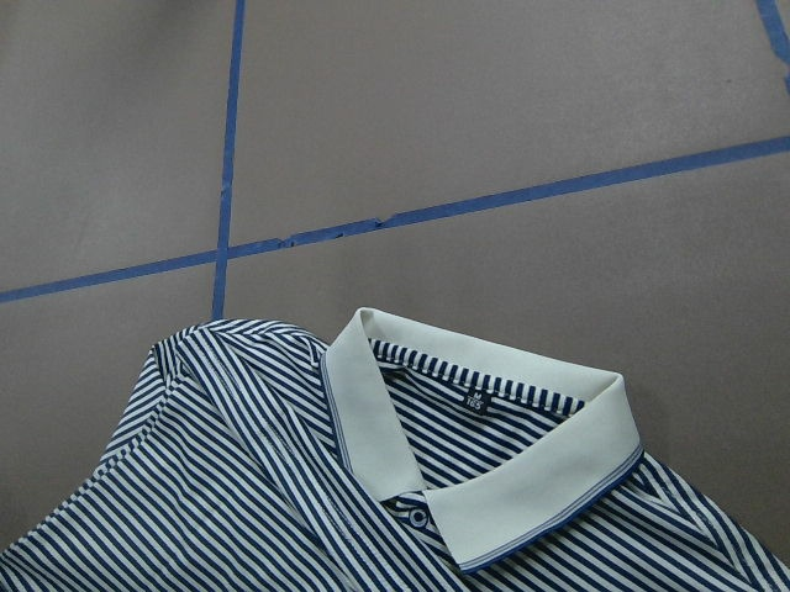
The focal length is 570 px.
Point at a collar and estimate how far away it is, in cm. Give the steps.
Location: (489, 514)
Opposite edges: (334, 417), (609, 490)
Span in pixels = sqrt((609 - 334)**2 + (490 - 417)**2) = 285 px
Physical span ~ 15.9 cm
Distance = focal length * physical span / span in pixels = 570 * 15.9 / 285 = 31.8 cm
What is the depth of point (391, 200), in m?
0.407
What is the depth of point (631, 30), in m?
0.393
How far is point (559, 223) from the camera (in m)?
0.360
